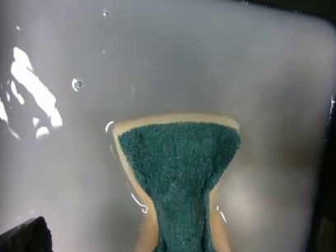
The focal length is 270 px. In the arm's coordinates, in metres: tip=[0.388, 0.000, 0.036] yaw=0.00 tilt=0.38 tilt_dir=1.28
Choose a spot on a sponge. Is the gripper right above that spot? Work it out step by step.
Sponge: at (178, 193)
Going straight down, the gripper lands at: (179, 219)
Error right in the image ≈ 0.000 m
Error up in the image ≈ 0.010 m
Image right, in the arm's axes = (cos(yaw), sin(yaw)) = (cos(0.00), sin(0.00)) = (1.000, 0.000)
Image up, in the arm's axes = (-sin(yaw), cos(yaw)) = (0.000, 1.000)
Move = error right × image right + error up × image up = 0.000 × (1.000, 0.000) + 0.010 × (0.000, 1.000) = (0.000, 0.010) m
Goal = tip + move = (0.388, 0.000) + (0.000, 0.010) = (0.388, 0.010) m
Length of the move = √(0.000² + 0.010²) = 0.010 m
Lined up (within 0.02 m)? 0.010 < 0.02, so yes
